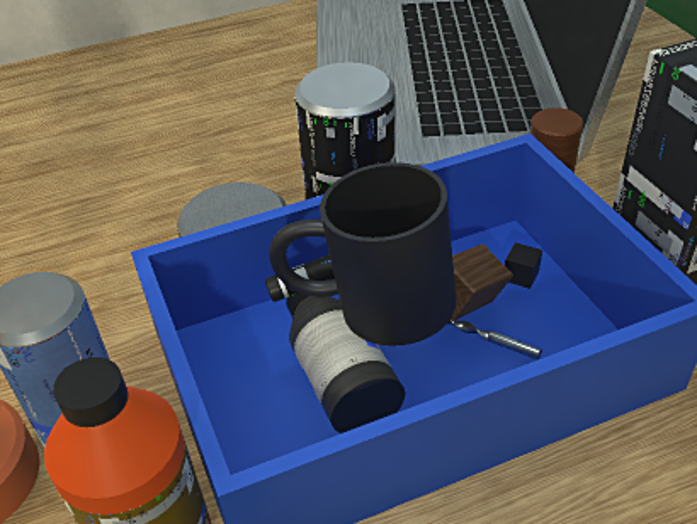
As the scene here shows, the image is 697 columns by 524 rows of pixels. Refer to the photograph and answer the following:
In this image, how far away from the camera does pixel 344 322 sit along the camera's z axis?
49.7 cm

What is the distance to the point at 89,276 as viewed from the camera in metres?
0.617

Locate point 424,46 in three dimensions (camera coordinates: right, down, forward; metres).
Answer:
(0.078, -0.220, 0.838)

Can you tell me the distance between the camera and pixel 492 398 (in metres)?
0.425

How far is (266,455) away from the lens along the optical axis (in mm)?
483

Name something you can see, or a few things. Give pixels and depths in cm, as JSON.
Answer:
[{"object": "can", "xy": [344, 123], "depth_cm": 57.4}, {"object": "mug", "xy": [385, 271], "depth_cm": 43.7}]

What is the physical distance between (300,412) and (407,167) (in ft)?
0.551

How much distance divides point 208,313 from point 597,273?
0.273m

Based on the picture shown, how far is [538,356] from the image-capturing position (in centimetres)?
52.6

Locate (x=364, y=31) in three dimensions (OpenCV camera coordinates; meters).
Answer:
(0.017, -0.244, 0.870)

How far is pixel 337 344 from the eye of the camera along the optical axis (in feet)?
1.585

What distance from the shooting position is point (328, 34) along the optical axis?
2.848ft

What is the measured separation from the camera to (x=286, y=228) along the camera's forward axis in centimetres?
46.3
